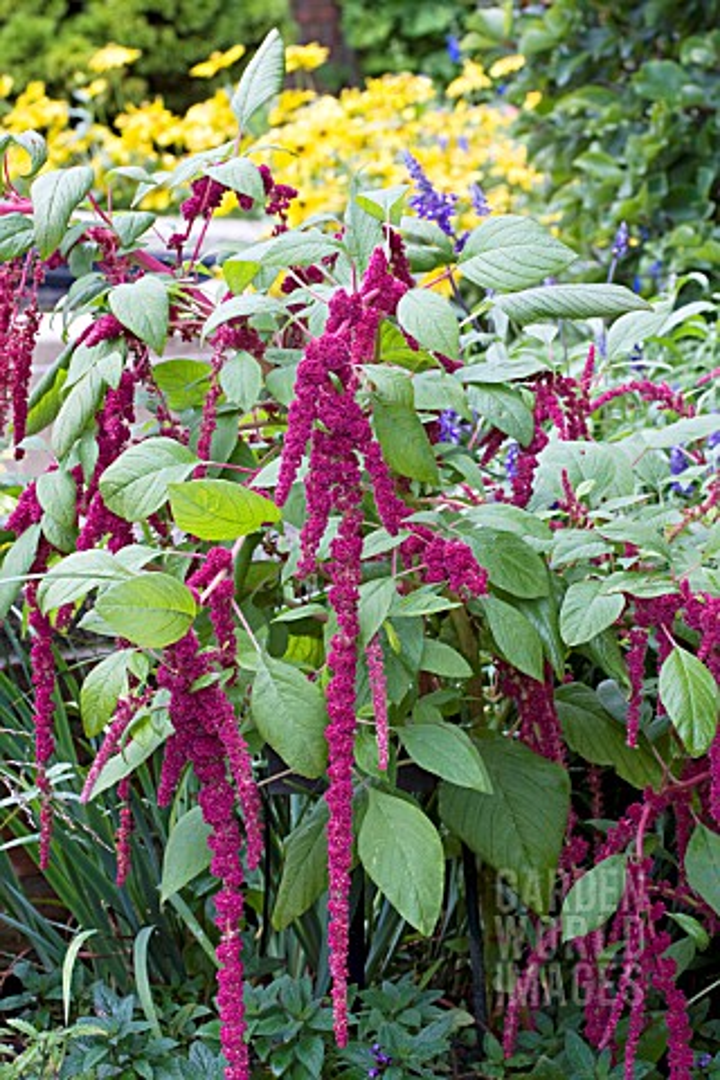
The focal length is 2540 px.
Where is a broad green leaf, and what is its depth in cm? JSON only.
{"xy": [514, 817], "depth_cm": 196.2}
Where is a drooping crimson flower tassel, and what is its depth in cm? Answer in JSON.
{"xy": [41, 709], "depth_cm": 192.3}
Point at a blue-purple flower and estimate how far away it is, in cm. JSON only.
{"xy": [430, 196], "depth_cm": 279.2}
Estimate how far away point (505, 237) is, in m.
1.86
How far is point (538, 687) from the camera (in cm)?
198.6
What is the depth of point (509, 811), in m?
1.97
